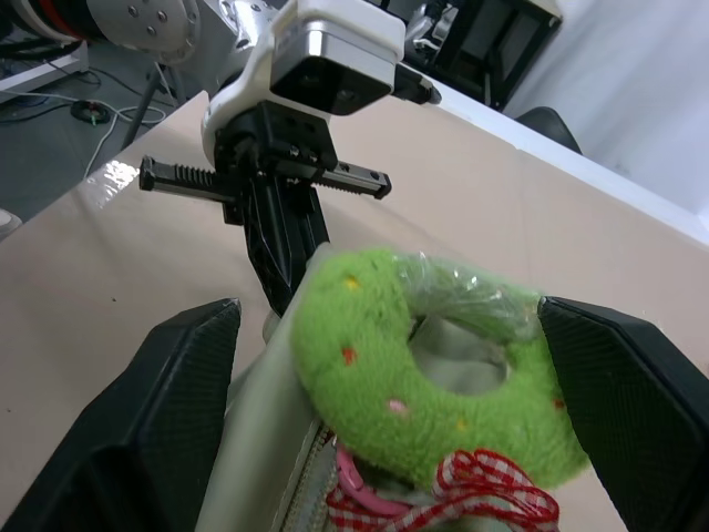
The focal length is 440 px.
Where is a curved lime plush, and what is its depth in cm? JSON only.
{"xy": [400, 421], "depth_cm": 8.5}
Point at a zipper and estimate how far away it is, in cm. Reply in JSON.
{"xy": [306, 515], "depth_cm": 9.1}
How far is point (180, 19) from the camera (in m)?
0.225
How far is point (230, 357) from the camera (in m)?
0.099
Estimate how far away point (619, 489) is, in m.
0.073
